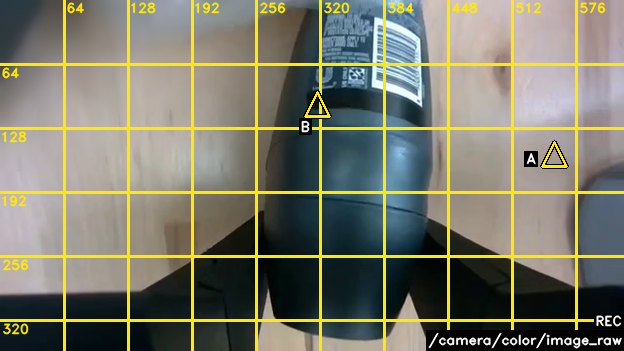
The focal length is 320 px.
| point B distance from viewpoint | 73 mm |
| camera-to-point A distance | 122 mm |
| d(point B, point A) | 105 mm |
